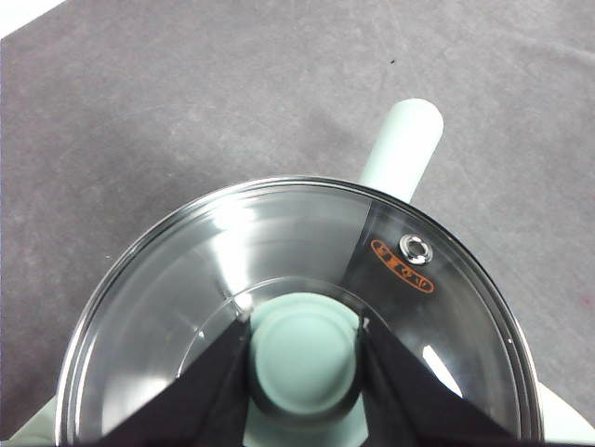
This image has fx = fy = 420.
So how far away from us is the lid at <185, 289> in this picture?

Maybe 16.8 cm.

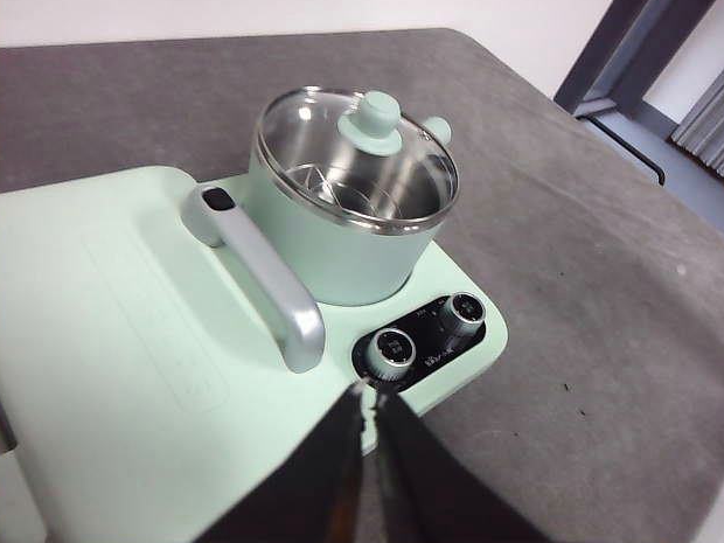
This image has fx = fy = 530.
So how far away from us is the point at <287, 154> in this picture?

Maybe 42.1 cm.

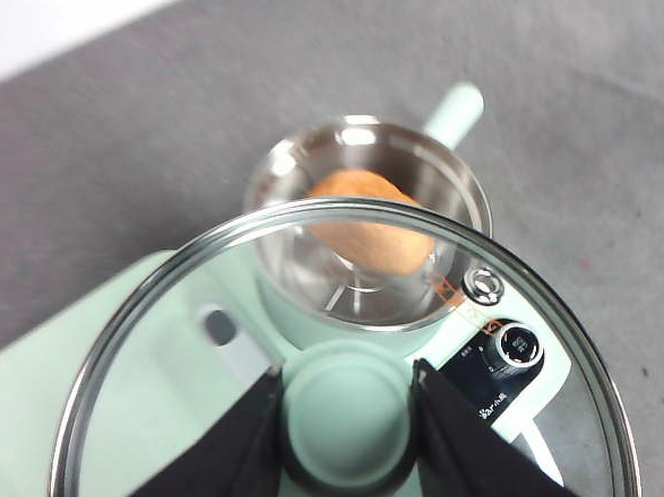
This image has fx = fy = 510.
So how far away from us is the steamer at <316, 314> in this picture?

Maybe 29.5 cm.

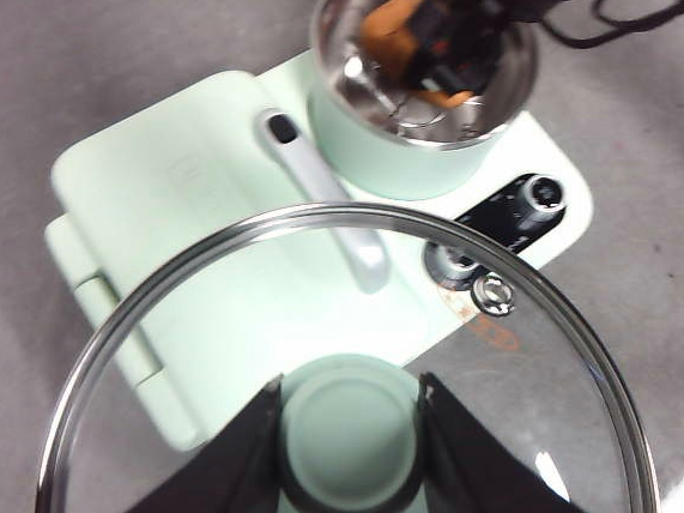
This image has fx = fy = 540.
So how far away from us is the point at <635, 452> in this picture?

Maybe 14.1 cm.

